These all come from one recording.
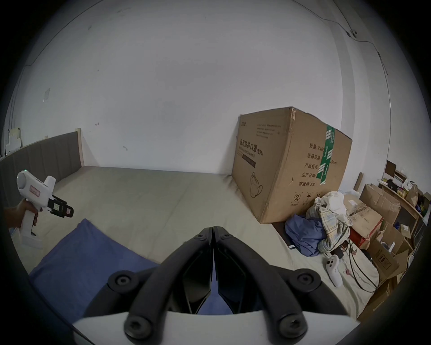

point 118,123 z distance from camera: 81.1 cm
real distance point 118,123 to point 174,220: 93.4 cm
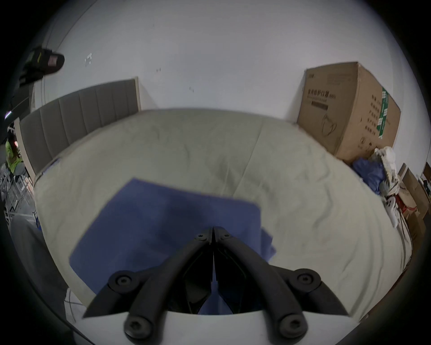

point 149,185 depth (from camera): 22.4 cm
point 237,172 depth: 27.9 cm
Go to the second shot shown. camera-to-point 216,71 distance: 81.0 cm
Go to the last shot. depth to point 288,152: 39.0 cm
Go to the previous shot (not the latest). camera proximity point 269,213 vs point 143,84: point 269,213
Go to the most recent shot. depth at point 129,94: 87.8 cm
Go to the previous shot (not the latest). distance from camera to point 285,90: 87.2 cm
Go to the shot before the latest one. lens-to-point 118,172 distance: 82.8 cm
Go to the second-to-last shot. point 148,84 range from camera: 74.5 cm
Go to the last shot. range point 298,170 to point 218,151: 23.2 cm
